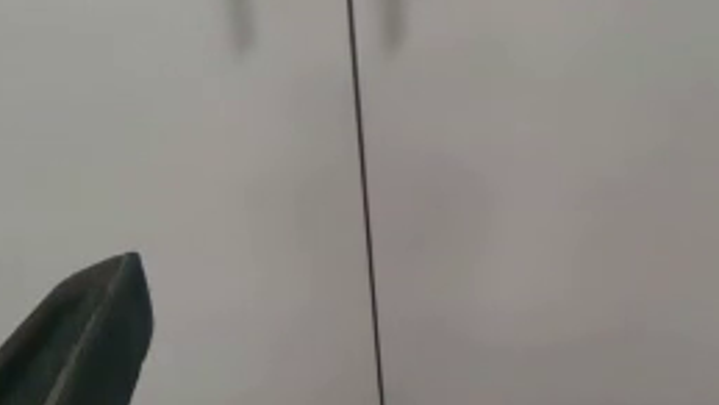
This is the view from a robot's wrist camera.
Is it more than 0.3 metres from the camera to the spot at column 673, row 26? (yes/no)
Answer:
Yes.
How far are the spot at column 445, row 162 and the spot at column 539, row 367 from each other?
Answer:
0.182 metres.
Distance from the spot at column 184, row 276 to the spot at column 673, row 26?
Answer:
0.326 metres.
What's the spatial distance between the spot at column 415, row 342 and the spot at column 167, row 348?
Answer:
0.169 metres.
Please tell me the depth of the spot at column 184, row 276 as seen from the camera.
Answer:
0.572 metres.
